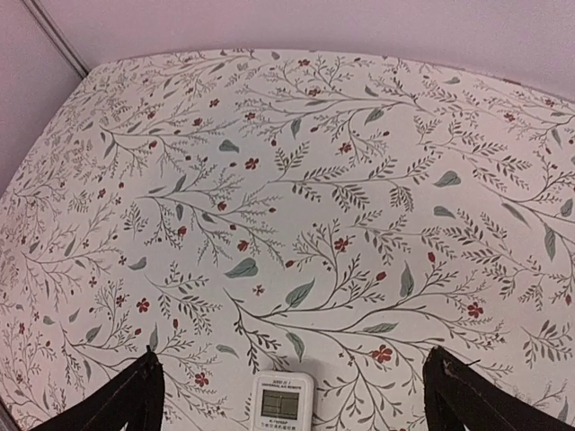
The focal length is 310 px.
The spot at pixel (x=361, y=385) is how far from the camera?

Around 21.9 cm.

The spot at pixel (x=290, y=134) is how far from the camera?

Around 35.8 cm.

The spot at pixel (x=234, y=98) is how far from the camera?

Around 41.4 cm.

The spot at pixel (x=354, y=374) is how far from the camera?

Around 22.5 cm.

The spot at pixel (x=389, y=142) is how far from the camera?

Around 32.2 cm.

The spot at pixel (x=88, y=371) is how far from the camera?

Around 26.8 cm.

